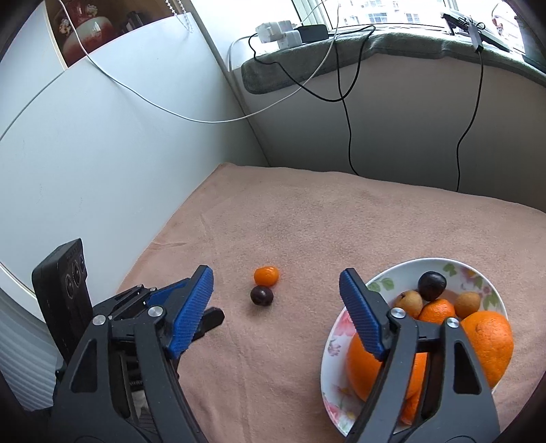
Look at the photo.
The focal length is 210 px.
Out of the spot at pixel x=268, y=127 and the spot at pixel x=325, y=323, closest to the camera is the spot at pixel x=325, y=323.
The depth of the spot at pixel x=102, y=137 is 249 millimetres.
From the camera's viewpoint, the farther of the spot at pixel x=267, y=112 and the spot at pixel x=399, y=234 is the spot at pixel x=267, y=112.
Seen from the camera, the spot at pixel x=274, y=92 lies at a depth of 405 millimetres.
From where the picture was taken, the spot at pixel x=144, y=215 is about 350 millimetres away.
The segment joining the spot at pixel x=268, y=127 and the spot at pixel x=325, y=323 has a length of 462 millimetres.
